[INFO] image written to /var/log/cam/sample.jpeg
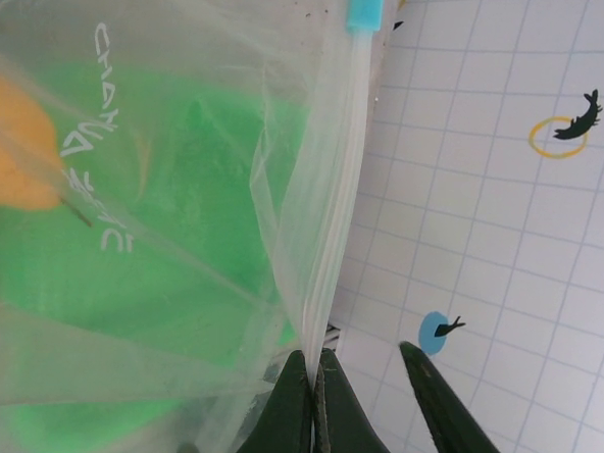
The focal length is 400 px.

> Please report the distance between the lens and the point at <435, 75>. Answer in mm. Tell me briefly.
Roughly 740 millimetres.
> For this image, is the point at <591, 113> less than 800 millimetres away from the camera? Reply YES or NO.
YES
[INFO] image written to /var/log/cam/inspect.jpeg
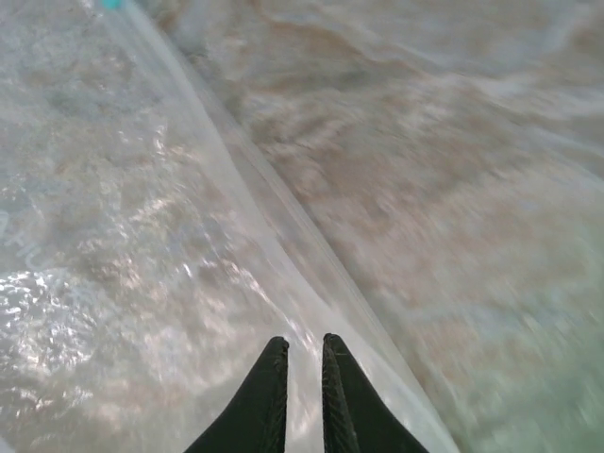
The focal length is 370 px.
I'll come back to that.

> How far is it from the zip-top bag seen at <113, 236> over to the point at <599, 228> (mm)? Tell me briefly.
The distance is about 195 millimetres.
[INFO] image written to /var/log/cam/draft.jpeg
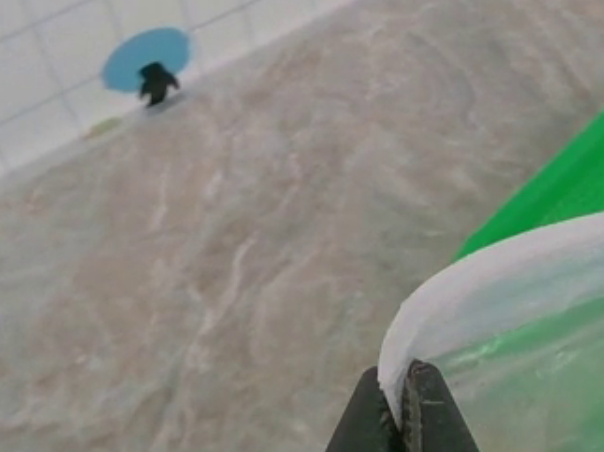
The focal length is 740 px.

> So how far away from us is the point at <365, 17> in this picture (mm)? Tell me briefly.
Close to 752 millimetres.
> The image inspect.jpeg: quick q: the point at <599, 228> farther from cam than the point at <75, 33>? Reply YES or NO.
YES
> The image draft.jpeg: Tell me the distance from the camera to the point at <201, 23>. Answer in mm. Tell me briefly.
723 millimetres.
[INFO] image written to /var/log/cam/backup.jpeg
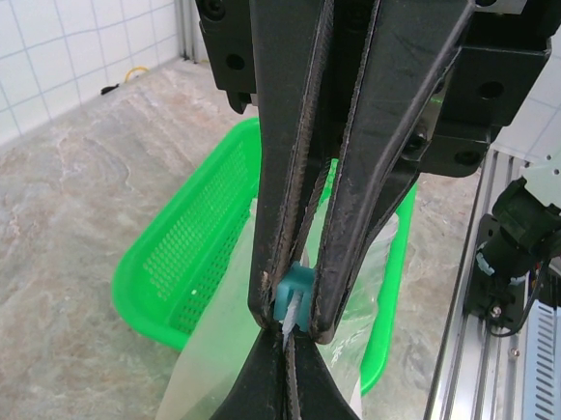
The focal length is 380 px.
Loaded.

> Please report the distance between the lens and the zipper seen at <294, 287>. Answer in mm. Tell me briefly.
That's 83 millimetres.
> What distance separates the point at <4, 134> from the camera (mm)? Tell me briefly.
Depth: 637 millimetres.
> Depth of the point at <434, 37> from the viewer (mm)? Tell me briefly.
It's roughly 77 millimetres from the lens.
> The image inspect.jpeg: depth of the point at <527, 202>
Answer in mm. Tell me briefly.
About 146 millimetres.
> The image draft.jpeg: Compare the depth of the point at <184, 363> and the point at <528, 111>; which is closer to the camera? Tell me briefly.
Pretty sure it's the point at <184, 363>.
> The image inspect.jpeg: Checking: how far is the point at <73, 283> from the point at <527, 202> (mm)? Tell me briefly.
Straight line: 181 millimetres.
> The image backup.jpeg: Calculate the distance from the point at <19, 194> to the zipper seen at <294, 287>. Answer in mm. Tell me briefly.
roughly 600 millimetres
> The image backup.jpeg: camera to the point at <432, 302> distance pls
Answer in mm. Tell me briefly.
488 millimetres, roughly.
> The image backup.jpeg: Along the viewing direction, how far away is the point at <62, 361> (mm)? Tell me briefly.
The camera is 389 millimetres from the point at <62, 361>.
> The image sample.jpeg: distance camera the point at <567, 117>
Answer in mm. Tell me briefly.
629 millimetres, roughly.
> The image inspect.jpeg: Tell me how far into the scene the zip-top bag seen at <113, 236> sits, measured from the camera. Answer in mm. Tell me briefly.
Looks like 138 millimetres.
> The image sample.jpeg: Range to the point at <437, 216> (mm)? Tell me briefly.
That's 733 millimetres.
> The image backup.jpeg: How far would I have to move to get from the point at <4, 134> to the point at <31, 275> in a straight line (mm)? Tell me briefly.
roughly 325 millimetres
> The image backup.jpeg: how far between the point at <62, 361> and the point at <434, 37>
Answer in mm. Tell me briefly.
My estimate is 448 millimetres.
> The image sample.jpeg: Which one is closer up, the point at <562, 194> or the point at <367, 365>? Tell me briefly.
It's the point at <562, 194>.
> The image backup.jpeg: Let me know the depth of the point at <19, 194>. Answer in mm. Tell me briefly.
It's about 543 millimetres away.
